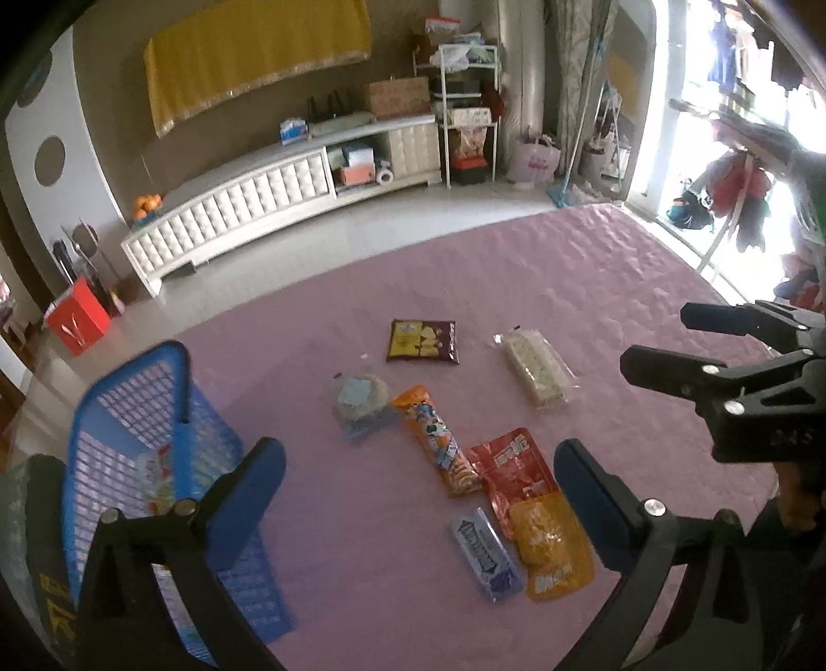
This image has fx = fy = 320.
Q: Give a pixel on the red pouch, and its distance along the optical axis in centimetres. Answer in JSON.
A: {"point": [514, 473], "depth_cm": 24.3}
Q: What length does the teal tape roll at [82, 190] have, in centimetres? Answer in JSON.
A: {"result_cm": null}
Q: Find a brown pack. Give the pixel, then the depth in centimetres. Answer in JSON.
A: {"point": [422, 342], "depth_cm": 33.3}
Q: Point to the white cabinet, then give the depth in centimetres. Answer in JSON.
A: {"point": [269, 202], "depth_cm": 127.6}
Q: Point to an orange tube pack. Answer in JSON.
A: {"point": [438, 442]}
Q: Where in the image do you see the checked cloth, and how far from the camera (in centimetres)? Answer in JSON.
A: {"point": null, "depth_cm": null}
